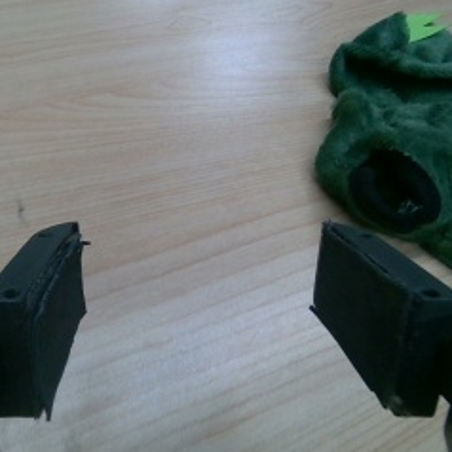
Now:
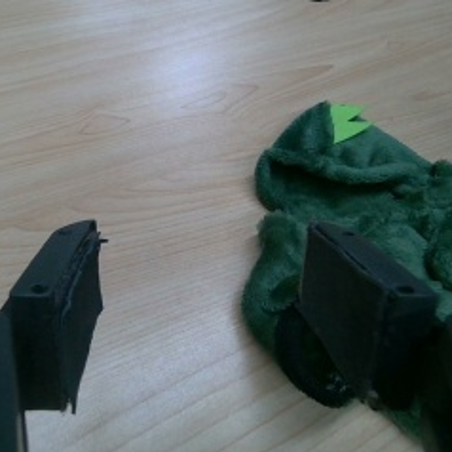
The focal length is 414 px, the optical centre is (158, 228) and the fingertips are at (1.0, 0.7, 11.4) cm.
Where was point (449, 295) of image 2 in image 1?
out of view
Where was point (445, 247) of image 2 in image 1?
out of view
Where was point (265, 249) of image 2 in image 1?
[338, 122]
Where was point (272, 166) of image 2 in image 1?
[347, 59]
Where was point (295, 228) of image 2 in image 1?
[367, 105]
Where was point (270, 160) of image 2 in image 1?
[345, 53]
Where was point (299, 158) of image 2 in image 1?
[374, 51]
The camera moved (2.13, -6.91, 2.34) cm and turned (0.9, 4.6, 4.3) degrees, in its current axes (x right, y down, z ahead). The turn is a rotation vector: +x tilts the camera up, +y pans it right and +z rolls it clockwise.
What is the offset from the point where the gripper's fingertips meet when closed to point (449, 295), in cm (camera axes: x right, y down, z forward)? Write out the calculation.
In image 1: out of view, so can't triangulate
Estimated depth ≈ 18.2 cm
Right of the camera ≈ 13.0 cm
Down from the camera ≈ 3.0 cm
From the fingertips = (right, down, depth) - fingertips = (13.0, 3.0, 18.2) - (1.0, 0.7, 11.4) = (12.0, 2.3, 6.8) cm
Would closing now pinch that exact spot? no
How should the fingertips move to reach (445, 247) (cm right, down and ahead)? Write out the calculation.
In image 1: out of view, so can't triangulate
Estimated depth ≈ 19.5 cm
Right of the camera ≈ 13.7 cm
Down from the camera ≈ 0.9 cm
From the fingertips = (right, down, depth) - fingertips = (13.7, 0.9, 19.5) - (1.0, 0.7, 11.4) = (12.7, 0.2, 8.1) cm
Would closing now pinch that exact spot? no
